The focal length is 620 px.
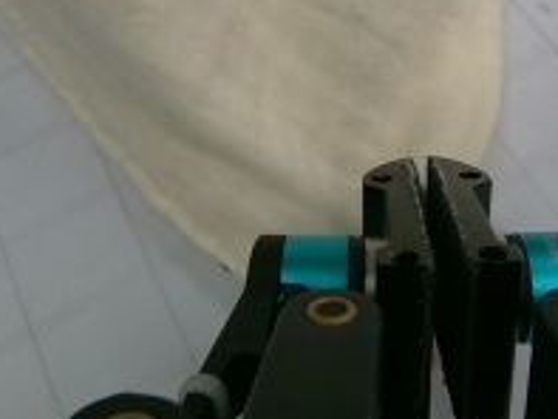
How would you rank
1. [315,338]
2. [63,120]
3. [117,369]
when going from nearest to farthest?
1. [315,338]
2. [117,369]
3. [63,120]

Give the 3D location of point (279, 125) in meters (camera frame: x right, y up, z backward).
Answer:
(0.000, 0.015, -0.114)

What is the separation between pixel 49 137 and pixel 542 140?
10.1 cm

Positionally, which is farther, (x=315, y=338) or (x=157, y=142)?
(x=157, y=142)

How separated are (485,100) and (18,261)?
0.316 feet

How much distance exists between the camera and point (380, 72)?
0.375ft

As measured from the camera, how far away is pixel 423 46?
11.7 cm

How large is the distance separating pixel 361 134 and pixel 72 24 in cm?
7.6

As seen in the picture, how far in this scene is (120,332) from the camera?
11.5 cm

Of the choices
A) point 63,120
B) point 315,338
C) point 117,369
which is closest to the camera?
point 315,338

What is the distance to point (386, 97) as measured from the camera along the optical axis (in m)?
0.112

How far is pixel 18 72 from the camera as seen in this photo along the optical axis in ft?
0.468

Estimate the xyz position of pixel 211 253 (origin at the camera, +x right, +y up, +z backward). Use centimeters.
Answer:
(-1.2, -0.8, -11.8)

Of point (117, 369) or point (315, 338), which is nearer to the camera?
point (315, 338)

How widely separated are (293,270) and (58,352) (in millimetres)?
58

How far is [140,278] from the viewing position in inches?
4.67

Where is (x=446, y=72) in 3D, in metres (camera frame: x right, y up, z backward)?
(0.032, 0.027, -0.116)

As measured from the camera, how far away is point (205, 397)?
64 millimetres

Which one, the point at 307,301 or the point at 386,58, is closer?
the point at 307,301

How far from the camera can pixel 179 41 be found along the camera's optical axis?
135mm

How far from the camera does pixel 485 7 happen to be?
0.130m

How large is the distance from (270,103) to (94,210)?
0.132ft

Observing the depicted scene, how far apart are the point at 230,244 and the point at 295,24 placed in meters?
0.052
